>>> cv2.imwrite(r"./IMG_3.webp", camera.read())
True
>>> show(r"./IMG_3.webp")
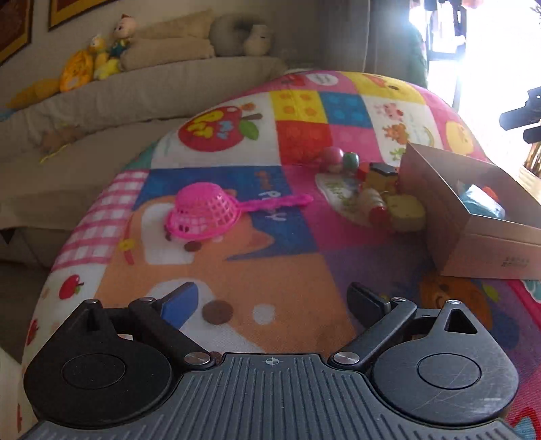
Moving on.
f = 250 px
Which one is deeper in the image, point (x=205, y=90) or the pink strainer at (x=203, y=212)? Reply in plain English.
Point (x=205, y=90) sits farther back.
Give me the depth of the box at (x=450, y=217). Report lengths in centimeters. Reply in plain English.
18.8 cm.
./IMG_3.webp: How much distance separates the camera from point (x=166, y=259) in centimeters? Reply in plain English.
Point (x=166, y=259) sits about 21.1 cm away.
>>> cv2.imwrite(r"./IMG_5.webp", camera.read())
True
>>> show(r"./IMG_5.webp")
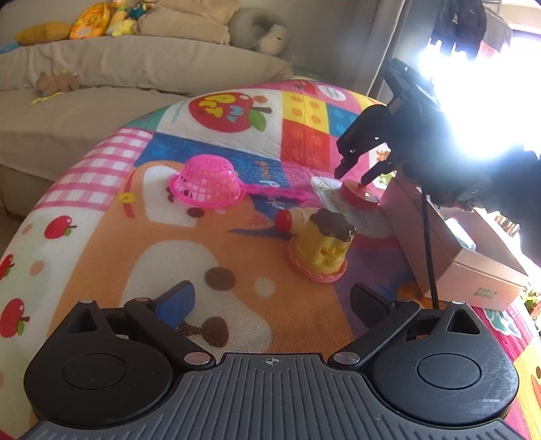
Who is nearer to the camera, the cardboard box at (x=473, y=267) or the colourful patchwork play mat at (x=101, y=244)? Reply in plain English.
the colourful patchwork play mat
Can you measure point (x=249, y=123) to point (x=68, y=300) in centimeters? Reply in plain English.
Just about 36.6 cm.
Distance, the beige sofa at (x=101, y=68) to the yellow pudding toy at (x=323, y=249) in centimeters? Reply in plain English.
Roughly 133.3 cm.
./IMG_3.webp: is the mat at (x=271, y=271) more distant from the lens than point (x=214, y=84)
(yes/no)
no
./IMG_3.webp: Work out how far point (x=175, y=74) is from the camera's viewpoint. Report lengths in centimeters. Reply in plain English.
I'd say 94.9 cm.
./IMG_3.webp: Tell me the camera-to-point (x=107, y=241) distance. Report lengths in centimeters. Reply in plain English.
Close to 22.3 cm.
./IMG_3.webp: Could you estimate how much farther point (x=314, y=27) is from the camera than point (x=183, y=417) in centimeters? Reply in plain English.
That's about 98.5 cm.
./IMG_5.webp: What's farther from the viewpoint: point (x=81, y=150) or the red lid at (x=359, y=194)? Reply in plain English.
It would be point (x=81, y=150).
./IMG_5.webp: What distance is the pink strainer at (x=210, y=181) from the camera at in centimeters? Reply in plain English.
I'd estimate 23.6 cm.
